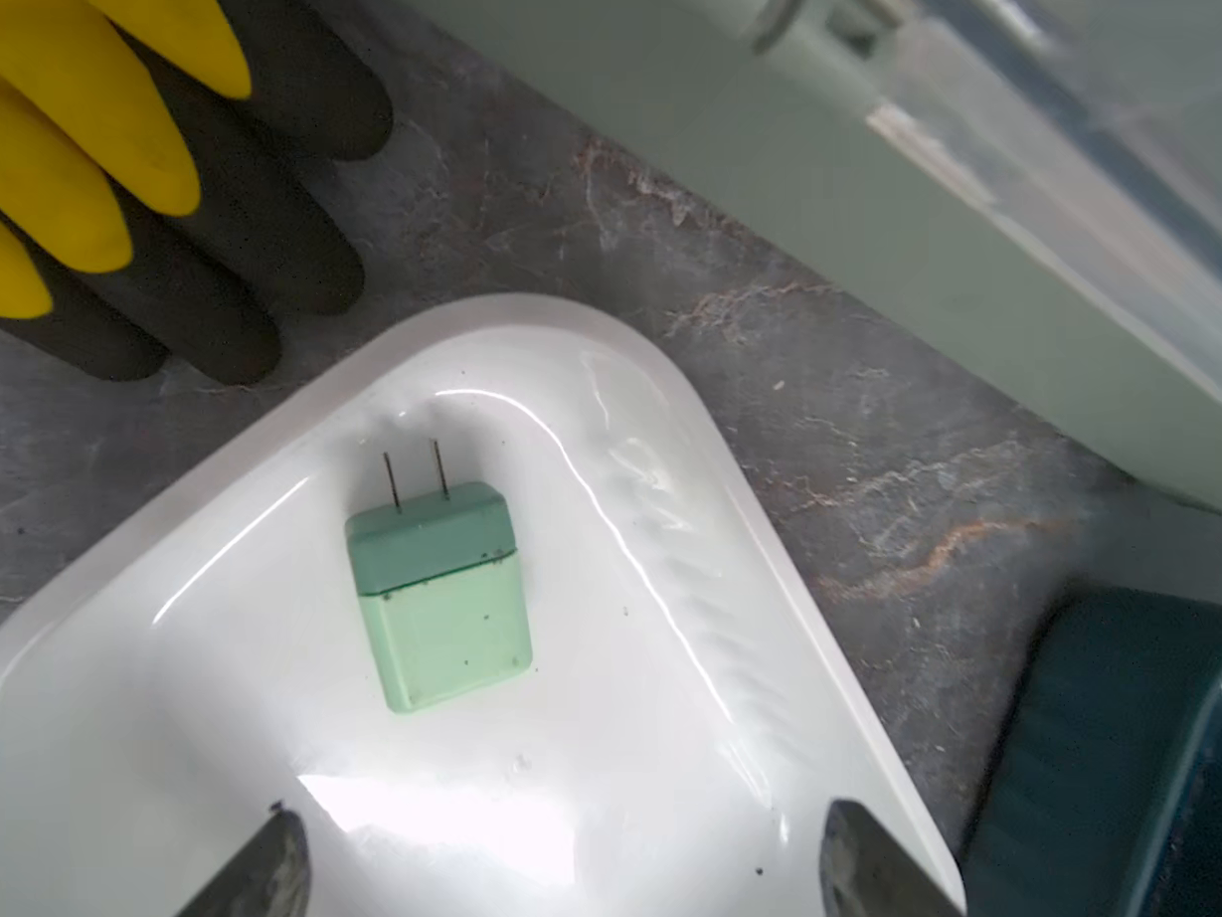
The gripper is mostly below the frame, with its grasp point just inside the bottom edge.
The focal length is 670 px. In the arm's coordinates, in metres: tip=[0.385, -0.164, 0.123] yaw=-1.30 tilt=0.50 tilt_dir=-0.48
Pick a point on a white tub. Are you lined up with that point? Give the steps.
White tub: pixel (27, 636)
Spot straight below the gripper: (444, 675)
Gap right in the image ≈ -0.073 m
Gap up in the image ≈ 0.029 m
Image right, in the arm's axes = (cos(yaw), sin(yaw)) = (cos(-1.30), sin(-1.30)) = (0.267, -0.964)
Image up, in the arm's axes = (-sin(yaw), cos(yaw)) = (0.964, 0.267)
Move = gap right × image right + gap up × image up = -0.073 × (0.267, -0.964) + 0.029 × (0.964, 0.267) = (0.008, 0.078) m
Target = tip + move = (0.385, -0.164) + (0.008, 0.078) = (0.393, -0.086) m
Distance to move = √(0.008² + 0.078²) = 0.078 m
Lined up (within 0.02 m)? 0.078 ≥ 0.02, so no
